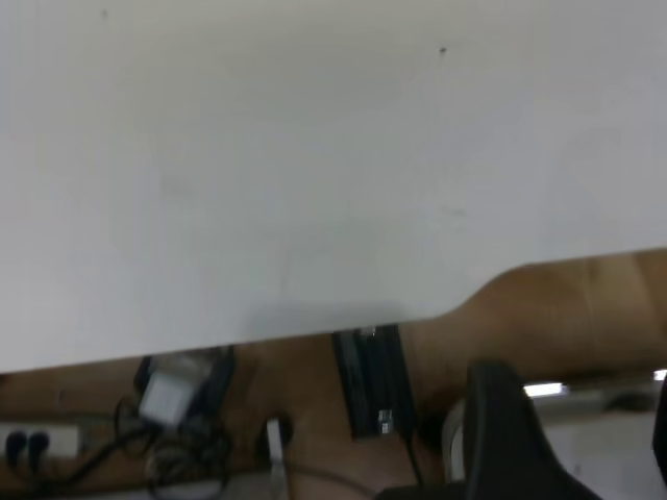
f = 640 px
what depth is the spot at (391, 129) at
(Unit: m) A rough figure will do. 0.39
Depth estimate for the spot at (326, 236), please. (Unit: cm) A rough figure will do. 39
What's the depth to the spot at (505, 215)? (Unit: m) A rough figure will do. 0.39
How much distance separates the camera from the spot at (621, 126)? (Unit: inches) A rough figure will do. 15
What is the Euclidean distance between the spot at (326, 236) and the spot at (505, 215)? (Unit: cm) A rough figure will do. 11
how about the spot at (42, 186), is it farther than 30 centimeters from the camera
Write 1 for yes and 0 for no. 1
